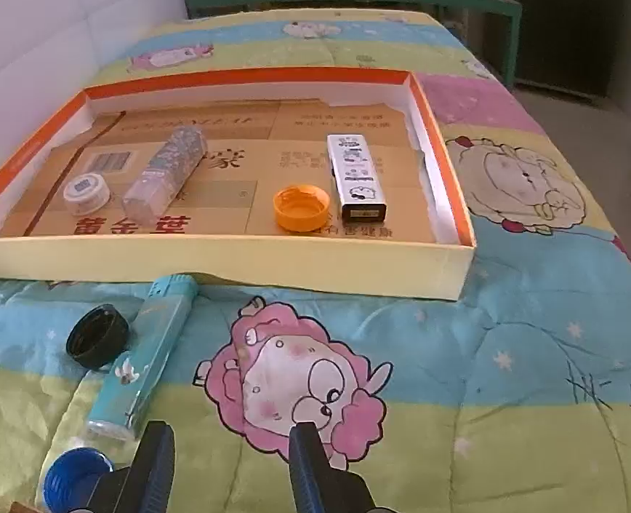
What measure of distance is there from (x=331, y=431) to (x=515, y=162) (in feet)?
0.82

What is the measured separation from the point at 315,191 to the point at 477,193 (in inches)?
4.26

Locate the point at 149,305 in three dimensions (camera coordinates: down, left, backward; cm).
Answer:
(2.1, 7.5, -19.3)

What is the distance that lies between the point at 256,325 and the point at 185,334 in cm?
3.2

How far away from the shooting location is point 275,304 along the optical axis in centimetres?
20.4

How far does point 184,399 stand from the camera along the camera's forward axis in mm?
167

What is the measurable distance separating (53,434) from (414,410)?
0.491 ft

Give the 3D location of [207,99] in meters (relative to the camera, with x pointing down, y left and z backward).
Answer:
(-0.142, 0.090, -0.374)

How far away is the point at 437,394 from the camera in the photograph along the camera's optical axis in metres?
0.17

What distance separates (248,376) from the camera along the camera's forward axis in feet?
0.58

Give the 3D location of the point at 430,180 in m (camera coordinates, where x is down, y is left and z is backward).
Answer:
(-0.049, -0.074, -0.278)

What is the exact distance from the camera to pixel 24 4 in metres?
0.36

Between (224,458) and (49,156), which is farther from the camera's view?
(49,156)

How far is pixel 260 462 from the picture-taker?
0.15 metres

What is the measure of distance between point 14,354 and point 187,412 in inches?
3.95

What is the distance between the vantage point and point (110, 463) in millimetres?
136

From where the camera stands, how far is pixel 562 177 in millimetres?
299

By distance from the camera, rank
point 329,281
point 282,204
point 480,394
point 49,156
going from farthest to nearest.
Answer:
1. point 49,156
2. point 282,204
3. point 329,281
4. point 480,394

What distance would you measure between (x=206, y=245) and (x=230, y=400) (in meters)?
0.07

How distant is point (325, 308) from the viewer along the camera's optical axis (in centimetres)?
20.3

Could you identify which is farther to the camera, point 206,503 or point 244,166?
point 244,166

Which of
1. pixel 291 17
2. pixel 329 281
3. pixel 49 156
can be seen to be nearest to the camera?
pixel 329 281

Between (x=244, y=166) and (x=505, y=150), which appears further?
(x=505, y=150)
